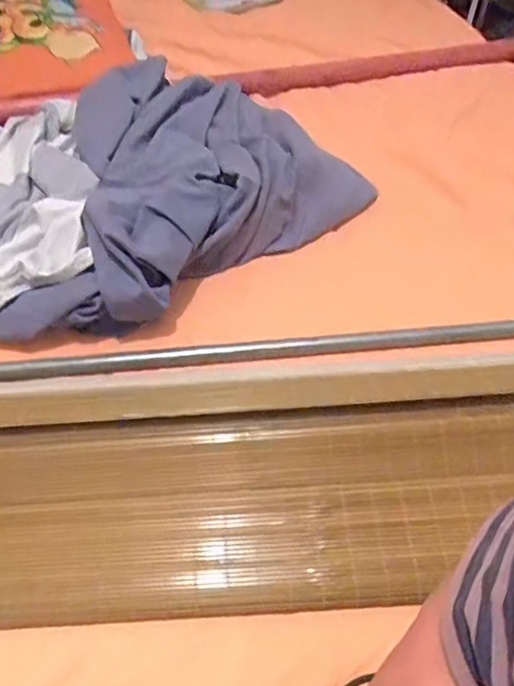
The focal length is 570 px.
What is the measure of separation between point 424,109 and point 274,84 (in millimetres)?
255

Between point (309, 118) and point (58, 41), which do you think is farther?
point (309, 118)

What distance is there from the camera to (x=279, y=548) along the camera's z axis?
457 millimetres

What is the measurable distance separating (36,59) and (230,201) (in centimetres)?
45.9

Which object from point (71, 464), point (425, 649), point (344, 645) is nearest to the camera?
point (425, 649)

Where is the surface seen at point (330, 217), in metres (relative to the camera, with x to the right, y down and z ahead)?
(0.094, -0.160, 0.735)

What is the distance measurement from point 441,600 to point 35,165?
67.1 cm

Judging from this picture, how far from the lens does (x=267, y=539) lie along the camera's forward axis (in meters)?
0.46

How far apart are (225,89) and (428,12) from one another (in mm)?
495

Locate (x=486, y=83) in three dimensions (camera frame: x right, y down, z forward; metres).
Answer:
(0.372, -0.421, 0.950)

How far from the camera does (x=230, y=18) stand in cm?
115.3

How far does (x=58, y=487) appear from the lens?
481mm

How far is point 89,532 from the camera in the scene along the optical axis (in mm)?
464

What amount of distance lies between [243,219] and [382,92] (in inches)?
18.10

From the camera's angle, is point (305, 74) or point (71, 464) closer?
point (71, 464)

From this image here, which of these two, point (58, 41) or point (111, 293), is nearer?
point (111, 293)

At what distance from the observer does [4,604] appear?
1.416 feet

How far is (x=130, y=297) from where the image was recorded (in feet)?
1.88

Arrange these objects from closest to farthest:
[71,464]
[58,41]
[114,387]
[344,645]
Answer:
[344,645]
[71,464]
[114,387]
[58,41]

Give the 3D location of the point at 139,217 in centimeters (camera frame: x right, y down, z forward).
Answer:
(-12.7, -13.6, 61.3)

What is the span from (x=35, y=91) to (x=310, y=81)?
0.44 m

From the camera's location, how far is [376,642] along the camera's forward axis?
43.0 centimetres

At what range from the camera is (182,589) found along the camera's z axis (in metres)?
0.44
